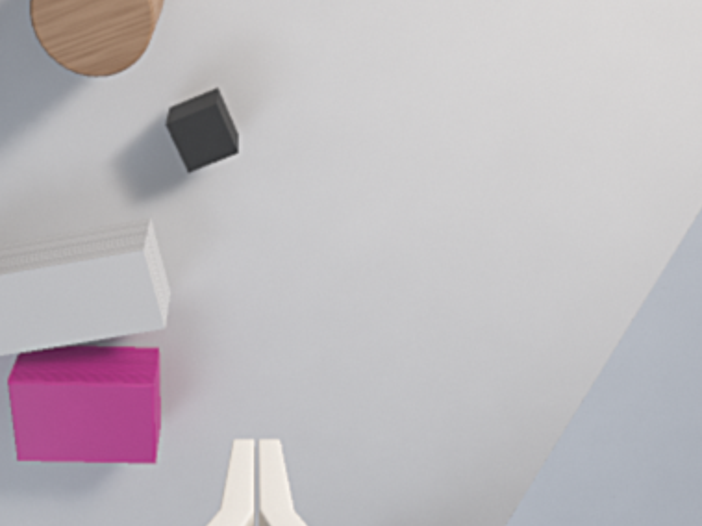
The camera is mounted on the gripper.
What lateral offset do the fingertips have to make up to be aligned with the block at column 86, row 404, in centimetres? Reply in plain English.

Seen from the wrist camera, the block at column 86, row 404 is offset from the fingertips by 9.5 cm to the left.

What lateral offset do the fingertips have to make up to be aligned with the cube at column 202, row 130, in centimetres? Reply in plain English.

Seen from the wrist camera, the cube at column 202, row 130 is offset from the fingertips by 2.6 cm to the left.

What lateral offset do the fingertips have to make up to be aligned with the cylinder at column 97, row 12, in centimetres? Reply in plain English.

Seen from the wrist camera, the cylinder at column 97, row 12 is offset from the fingertips by 6.7 cm to the left.

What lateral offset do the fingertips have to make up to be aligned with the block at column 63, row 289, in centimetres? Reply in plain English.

Seen from the wrist camera, the block at column 63, row 289 is offset from the fingertips by 10.0 cm to the left.

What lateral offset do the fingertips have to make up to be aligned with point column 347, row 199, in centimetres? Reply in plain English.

Seen from the wrist camera, point column 347, row 199 is offset from the fingertips by 5.0 cm to the right.

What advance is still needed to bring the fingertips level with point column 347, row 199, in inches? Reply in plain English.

Along the tool axis, point column 347, row 199 sits beyond the tool tip by 12.5 in.

